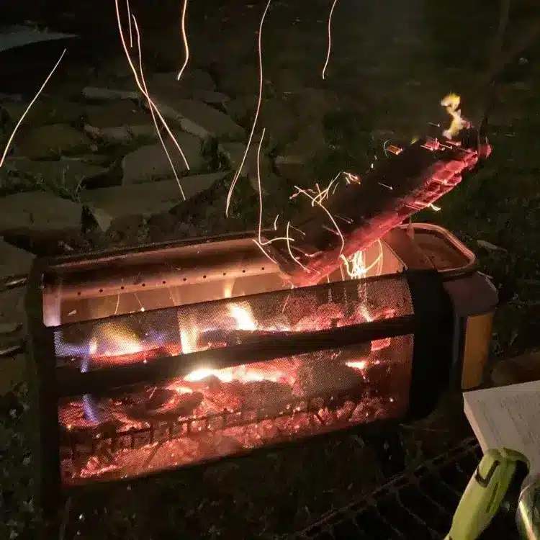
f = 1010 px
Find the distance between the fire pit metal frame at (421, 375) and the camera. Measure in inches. 54.9 inches
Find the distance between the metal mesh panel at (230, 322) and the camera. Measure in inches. 52.4 inches
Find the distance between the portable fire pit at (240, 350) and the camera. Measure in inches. 51.5 inches
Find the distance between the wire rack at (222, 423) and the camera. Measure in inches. 56.0 inches
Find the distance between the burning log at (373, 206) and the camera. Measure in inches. 57.3 inches
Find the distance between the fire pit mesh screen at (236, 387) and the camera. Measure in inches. 55.5 inches
